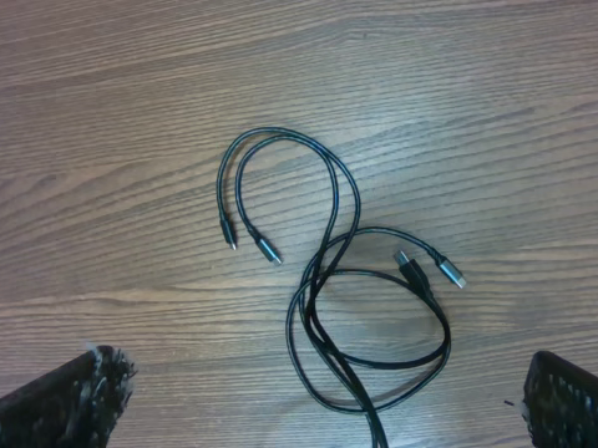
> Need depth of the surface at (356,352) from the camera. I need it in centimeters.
From the viewpoint of this photo, the surface at (356,352) is 36.3 cm away.
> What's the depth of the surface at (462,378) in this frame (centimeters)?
The surface at (462,378) sits 34.7 cm from the camera.
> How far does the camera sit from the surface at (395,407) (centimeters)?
The camera is separated from the surface at (395,407) by 35.9 cm.
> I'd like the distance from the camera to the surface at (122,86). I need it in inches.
Seen from the camera, the surface at (122,86) lies at a depth of 15.5 in.
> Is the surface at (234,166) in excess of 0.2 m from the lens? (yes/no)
yes
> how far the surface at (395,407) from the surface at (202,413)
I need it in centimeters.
The distance separating the surface at (395,407) and the surface at (202,413) is roughly 18.1 cm.
